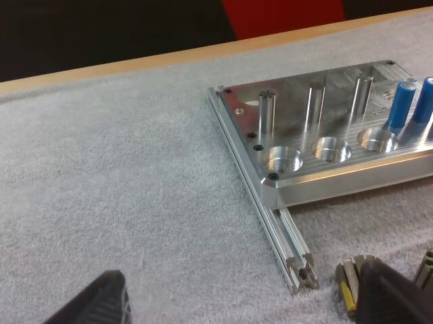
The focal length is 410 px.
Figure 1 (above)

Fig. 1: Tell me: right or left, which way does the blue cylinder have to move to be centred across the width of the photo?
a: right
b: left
b

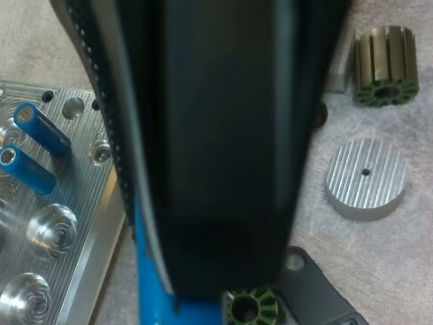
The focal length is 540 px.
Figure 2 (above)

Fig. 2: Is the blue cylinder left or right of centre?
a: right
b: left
b

